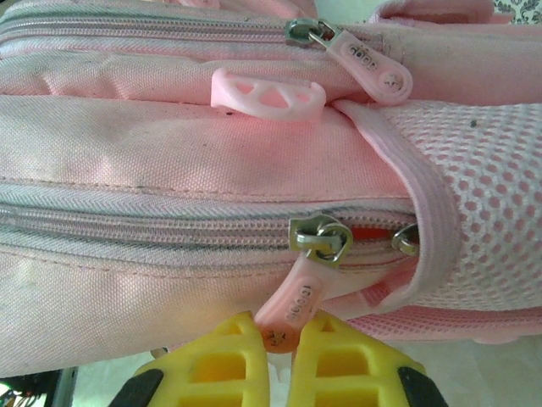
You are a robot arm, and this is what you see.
1. Tell me how far into the scene the metal slider at (321, 239) sits, measured from the camera. Use centimetres.
8.2 centimetres
2. Tell me how far into the scene the surface at (342, 43) sits, measured from the camera. Use centimetres.
10.6 centimetres
3. Tell me how far into the scene the surface at (111, 153) sits, measured from the camera. Use centimetres.
9.3 centimetres
4. Tell me how far into the scene the surface at (131, 256) sits, measured from the camera. Use centimetres.
9.2 centimetres
